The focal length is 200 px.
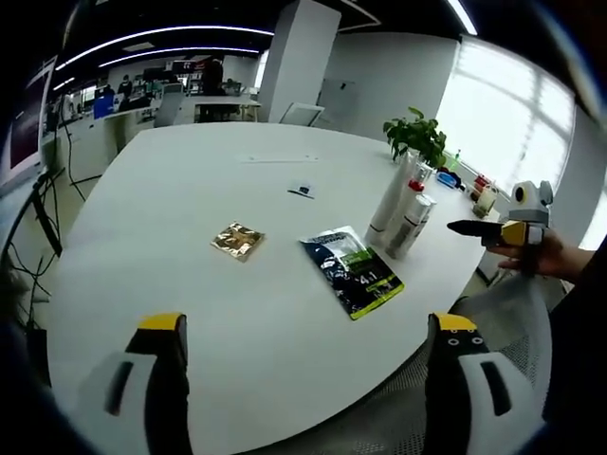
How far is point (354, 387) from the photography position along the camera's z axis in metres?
0.162

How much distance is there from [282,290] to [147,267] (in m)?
0.197

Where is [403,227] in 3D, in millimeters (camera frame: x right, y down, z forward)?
(164, 2, 314)

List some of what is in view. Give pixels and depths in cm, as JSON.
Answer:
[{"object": "dark green sachet", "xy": [352, 271], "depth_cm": 29.5}, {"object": "gold packet", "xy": [237, 241], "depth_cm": 29.8}, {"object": "potted plant", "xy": [417, 137], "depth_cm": 81.8}]

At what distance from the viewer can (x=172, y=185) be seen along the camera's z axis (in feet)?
1.223

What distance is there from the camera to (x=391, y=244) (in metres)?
0.343

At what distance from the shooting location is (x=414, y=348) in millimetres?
208

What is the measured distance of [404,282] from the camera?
1.004 ft

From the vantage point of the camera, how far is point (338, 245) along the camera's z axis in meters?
0.334

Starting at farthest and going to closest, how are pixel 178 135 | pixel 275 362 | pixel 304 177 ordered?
pixel 178 135
pixel 304 177
pixel 275 362

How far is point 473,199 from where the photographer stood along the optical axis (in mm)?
1012

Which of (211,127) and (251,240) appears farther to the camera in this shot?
(211,127)

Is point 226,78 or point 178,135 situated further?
point 226,78

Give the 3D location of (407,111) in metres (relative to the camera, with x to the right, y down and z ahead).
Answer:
(1.367, -1.577, 2.159)

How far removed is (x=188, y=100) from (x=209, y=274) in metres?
2.578

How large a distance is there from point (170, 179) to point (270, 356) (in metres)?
0.438

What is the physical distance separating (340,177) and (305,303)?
0.446m

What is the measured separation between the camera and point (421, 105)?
196.6cm
